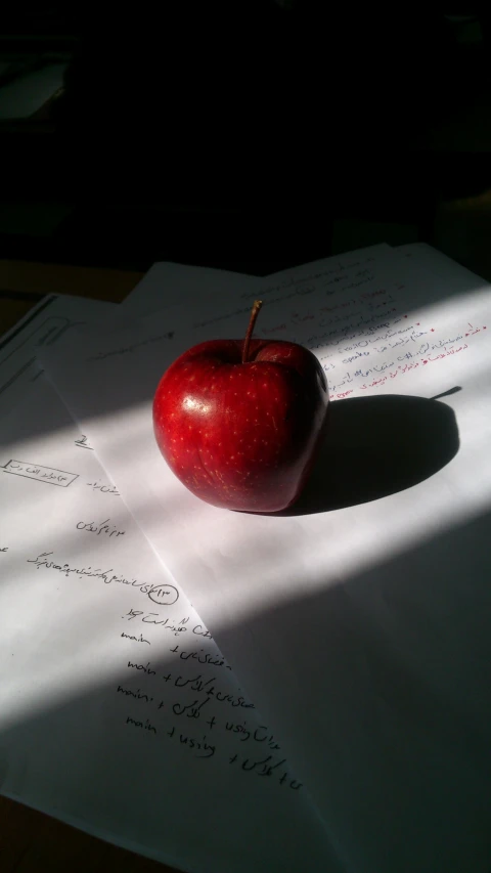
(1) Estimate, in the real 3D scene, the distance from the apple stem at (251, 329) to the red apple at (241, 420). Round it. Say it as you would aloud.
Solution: four centimetres
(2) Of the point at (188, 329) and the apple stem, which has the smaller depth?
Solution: the apple stem
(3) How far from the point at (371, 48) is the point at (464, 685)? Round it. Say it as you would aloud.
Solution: thirty-eight centimetres
